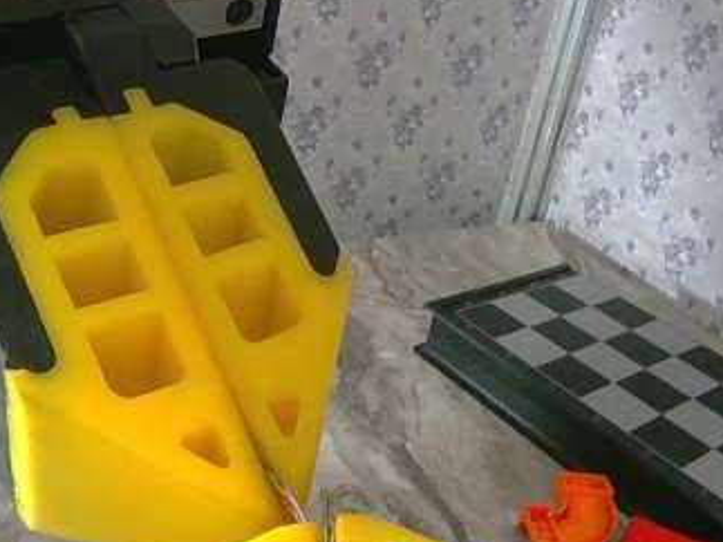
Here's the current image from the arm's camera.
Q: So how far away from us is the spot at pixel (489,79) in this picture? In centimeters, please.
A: 92.4
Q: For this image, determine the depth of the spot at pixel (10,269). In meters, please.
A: 0.108
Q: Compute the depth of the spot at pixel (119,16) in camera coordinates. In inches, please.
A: 5.4
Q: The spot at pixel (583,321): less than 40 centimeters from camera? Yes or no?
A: No
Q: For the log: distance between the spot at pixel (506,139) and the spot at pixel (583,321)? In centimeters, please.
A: 33.5
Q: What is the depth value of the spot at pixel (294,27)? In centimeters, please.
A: 77.3
